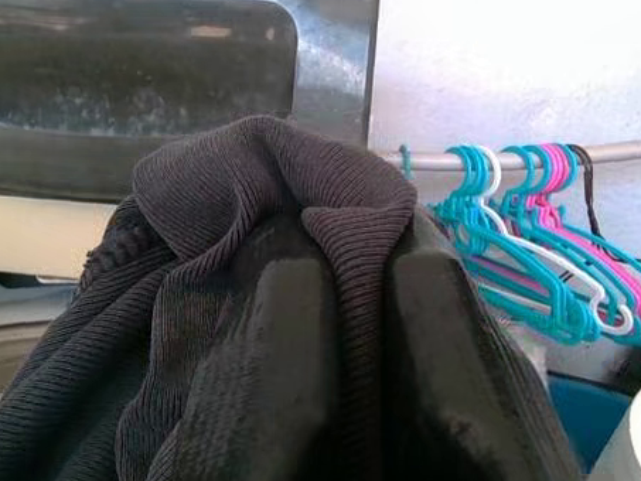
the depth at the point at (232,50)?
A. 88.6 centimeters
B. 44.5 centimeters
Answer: B.
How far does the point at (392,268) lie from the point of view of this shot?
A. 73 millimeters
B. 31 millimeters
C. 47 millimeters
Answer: A.
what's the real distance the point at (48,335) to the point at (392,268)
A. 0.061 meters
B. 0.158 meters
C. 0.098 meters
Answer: A.
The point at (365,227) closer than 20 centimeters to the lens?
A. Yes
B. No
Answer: A.
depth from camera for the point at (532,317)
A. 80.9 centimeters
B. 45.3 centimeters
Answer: B.
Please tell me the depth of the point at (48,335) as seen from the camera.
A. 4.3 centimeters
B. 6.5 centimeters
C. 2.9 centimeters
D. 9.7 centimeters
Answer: D.
